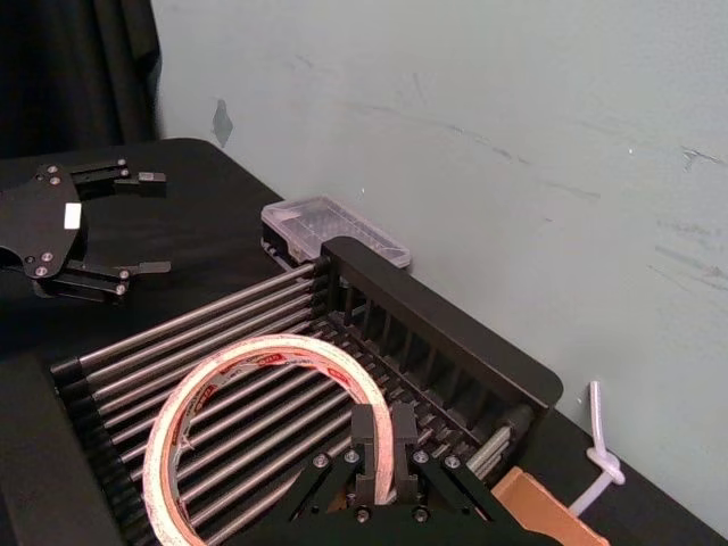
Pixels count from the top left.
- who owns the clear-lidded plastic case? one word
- Unknown
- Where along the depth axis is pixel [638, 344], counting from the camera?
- From the lens, pixel [638, 344] is about 31.2 cm away.
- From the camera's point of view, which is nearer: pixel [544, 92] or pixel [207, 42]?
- Between pixel [544, 92] and pixel [207, 42], the lens is nearest to pixel [544, 92].
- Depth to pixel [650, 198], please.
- The camera is separated from pixel [650, 198] by 27.8 cm.
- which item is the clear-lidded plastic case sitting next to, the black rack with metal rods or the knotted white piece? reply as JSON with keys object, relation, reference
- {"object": "clear-lidded plastic case", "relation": "next to", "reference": "black rack with metal rods"}
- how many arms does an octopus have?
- An octopus has eight arms.
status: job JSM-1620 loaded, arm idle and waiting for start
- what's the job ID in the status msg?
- The job ID is JSM-1620.
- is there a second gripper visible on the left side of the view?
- Yes, a black one.
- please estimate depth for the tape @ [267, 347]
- The estimated depth of the tape @ [267, 347] from the camera is 19.0 cm.
